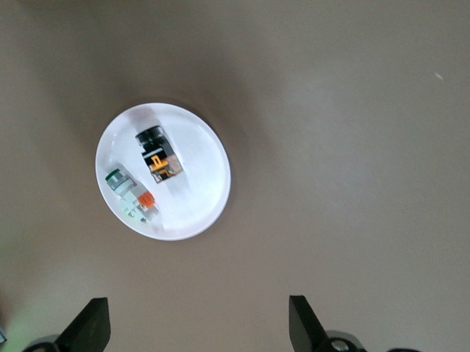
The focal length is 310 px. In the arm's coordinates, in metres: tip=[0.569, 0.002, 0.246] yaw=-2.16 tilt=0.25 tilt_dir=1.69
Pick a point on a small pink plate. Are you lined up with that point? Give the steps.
Small pink plate: at (201, 214)
Going straight down, the gripper lands at: (244, 185)
Error right in the image ≈ -0.056 m
Error up in the image ≈ -0.040 m
Image right, in the arm's axes = (cos(yaw), sin(yaw)) = (cos(-2.16), sin(-2.16)) = (-0.556, -0.831)
Image up, in the arm's axes = (-sin(yaw), cos(yaw)) = (0.831, -0.556)
Move = error right · image right + error up · image up = -0.056 · (-0.556, -0.831) + (-0.040) · (0.831, -0.556) = (-0.002, 0.069) m
Target = tip + move = (0.569, 0.002) + (-0.002, 0.069) = (0.567, 0.071) m
Distance to move = √((-0.002)² + 0.069²) = 0.069 m
Lined up (within 0.02 m)? 0.069 ≥ 0.02, so no
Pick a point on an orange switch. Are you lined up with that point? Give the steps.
Orange switch: at (157, 156)
Going straight down, the gripper lands at: (244, 185)
Error right in the image ≈ -0.101 m
Error up in the image ≈ 0.042 m
Image right, in the arm's axes = (cos(yaw), sin(yaw)) = (cos(-2.16), sin(-2.16)) = (-0.556, -0.831)
Image up, in the arm's axes = (-sin(yaw), cos(yaw)) = (0.831, -0.556)
Move = error right · image right + error up · image up = -0.101 · (-0.556, -0.831) + 0.042 · (0.831, -0.556) = (0.091, 0.061) m
Target = tip + move = (0.569, 0.002) + (0.091, 0.061) = (0.660, 0.063) m
Distance to move = √(0.091² + 0.061²) = 0.110 m
Lined up (within 0.02 m)? 0.110 ≥ 0.02, so no
